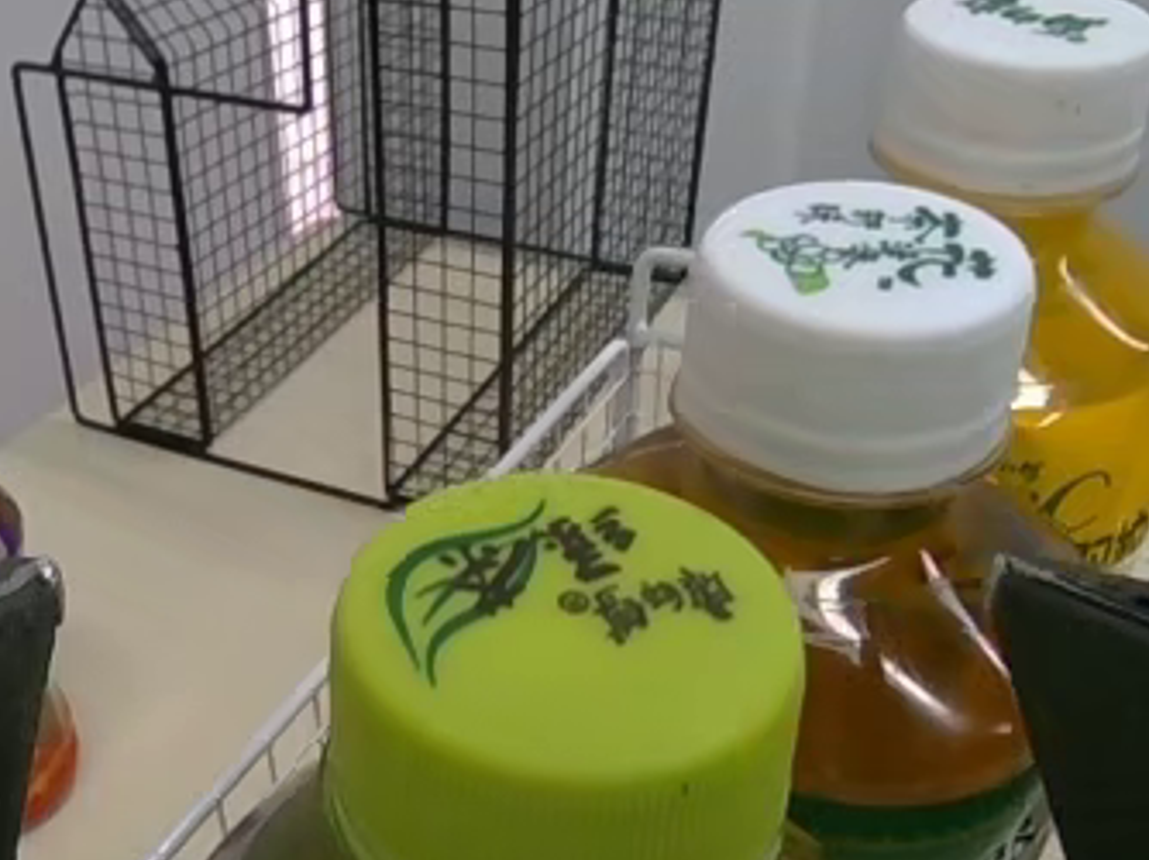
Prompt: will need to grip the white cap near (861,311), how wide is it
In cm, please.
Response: Best guess: 2.9cm.

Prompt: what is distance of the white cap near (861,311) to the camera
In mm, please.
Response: 116mm.

